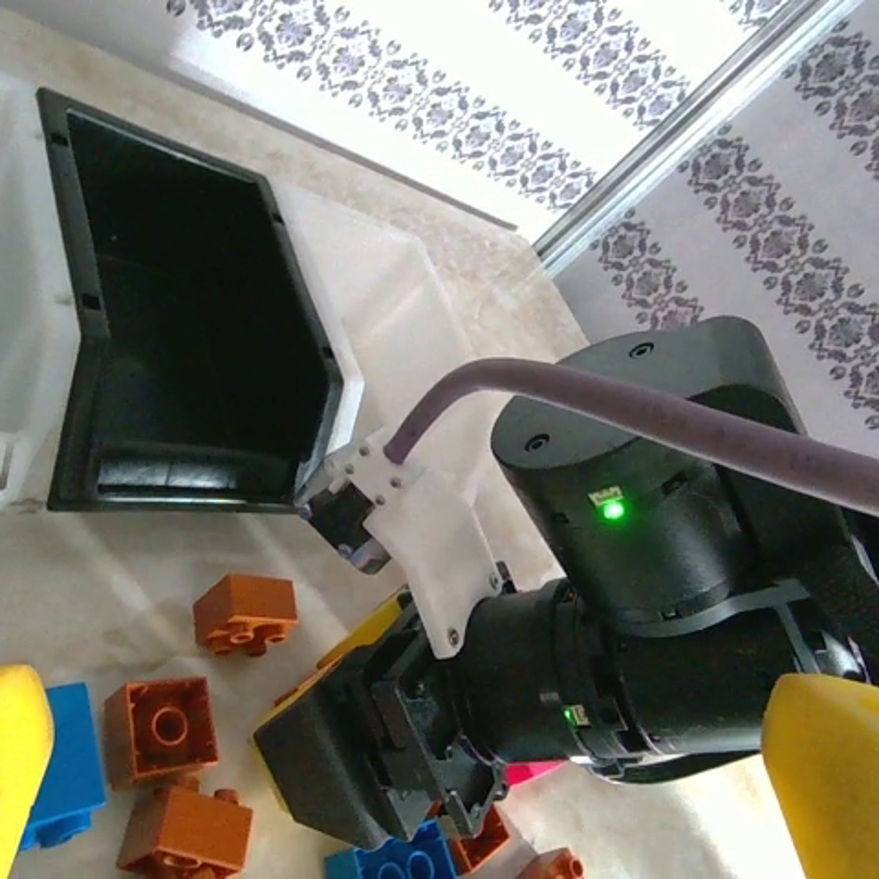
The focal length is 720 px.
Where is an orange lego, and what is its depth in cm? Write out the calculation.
Pixel: (248, 614)
Opposite edges: (195, 614), (295, 614)
Apparent size = 295 − 195 = 100 px
Real size ≈ 4.3 cm
Depth = focal length × real size / apparent size = 720 × 4.3 / 100 = 31.0 cm
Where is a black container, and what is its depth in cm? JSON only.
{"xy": [206, 389], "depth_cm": 38.2}
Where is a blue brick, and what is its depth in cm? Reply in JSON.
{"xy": [72, 792], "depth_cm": 21.3}
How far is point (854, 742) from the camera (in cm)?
7.7
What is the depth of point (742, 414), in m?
0.157
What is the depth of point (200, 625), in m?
0.302
